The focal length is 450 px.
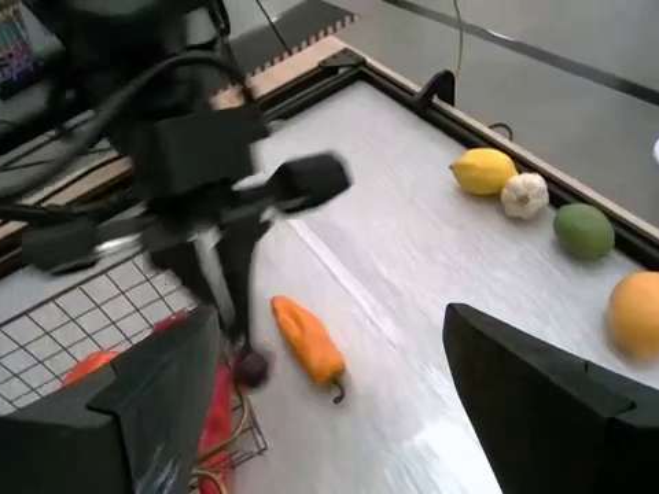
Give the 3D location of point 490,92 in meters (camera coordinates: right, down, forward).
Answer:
(0.782, -0.755, 2.237)

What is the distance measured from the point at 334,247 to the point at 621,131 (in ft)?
5.94

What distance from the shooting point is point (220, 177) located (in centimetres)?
24.6

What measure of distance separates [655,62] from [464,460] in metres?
2.40

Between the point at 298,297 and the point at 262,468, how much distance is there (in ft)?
0.62

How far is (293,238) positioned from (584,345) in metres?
0.34

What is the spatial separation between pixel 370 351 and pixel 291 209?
0.22 metres

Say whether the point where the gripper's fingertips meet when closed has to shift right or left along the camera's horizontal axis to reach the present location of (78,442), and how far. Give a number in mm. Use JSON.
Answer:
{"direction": "left", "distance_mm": 30}

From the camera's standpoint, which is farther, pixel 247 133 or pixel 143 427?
pixel 247 133

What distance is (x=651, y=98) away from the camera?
1.96 meters

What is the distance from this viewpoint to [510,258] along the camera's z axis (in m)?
0.49

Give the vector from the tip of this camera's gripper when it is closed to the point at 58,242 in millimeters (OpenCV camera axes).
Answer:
(-141, -22, 107)

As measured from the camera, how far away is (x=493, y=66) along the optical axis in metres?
2.37

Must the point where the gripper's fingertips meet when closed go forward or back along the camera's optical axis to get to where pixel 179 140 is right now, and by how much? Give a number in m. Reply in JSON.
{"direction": "forward", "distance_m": 0.121}

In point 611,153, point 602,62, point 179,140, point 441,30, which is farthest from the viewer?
point 441,30

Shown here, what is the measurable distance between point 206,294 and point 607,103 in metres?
2.23

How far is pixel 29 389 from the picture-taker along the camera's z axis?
50.1 centimetres

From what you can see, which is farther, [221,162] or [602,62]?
[602,62]

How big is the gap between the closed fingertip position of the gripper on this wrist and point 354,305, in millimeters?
388

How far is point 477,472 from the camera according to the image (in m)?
0.37

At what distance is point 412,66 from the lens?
8.492 feet

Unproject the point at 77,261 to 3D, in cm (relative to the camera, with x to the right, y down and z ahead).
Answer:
(-13.3, 0.8, 22.2)

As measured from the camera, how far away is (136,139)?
0.788 ft

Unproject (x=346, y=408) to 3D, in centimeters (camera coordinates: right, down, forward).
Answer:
(1.6, 15.4, 42.4)

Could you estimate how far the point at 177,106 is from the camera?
9.65 inches

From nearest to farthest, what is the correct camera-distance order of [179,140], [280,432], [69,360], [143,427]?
[143,427], [179,140], [280,432], [69,360]

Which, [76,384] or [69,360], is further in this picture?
[69,360]
